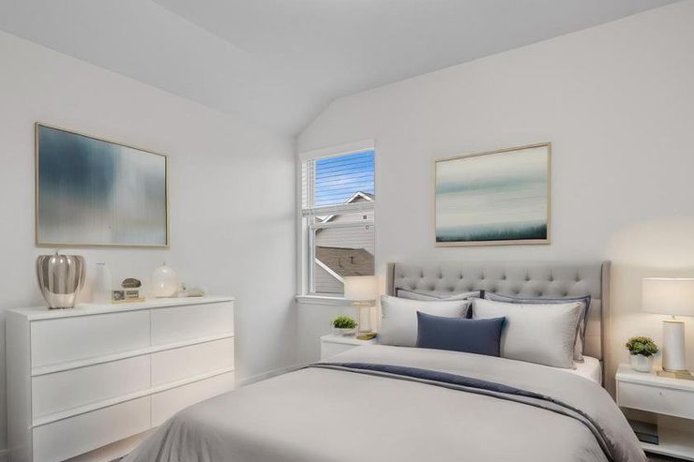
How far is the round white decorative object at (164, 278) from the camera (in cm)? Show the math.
Edges: (164, 263), (164, 298)
True size: about 26.3 cm
Apparent size = 298 - 263 = 35 px
Focal length: about 410 px
Distance from the camera = focal length * true size / apparent size = 410 * 26.3 / 35 = 308.1 cm
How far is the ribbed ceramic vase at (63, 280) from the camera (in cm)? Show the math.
Edges: (57, 252), (57, 309)
True size: about 33.7 cm
Apparent size = 309 - 252 = 57 px
Distance from the camera = focal length * true size / apparent size = 410 * 33.7 / 57 = 242.4 cm
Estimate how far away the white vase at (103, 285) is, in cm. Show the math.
Edges: (104, 262), (102, 303)
True size: about 28.2 cm
Apparent size = sqrt((104 - 102)^2 + (303 - 262)^2) = 41 px
Distance from the camera = focal length * true size / apparent size = 410 * 28.2 / 41 = 282.0 cm
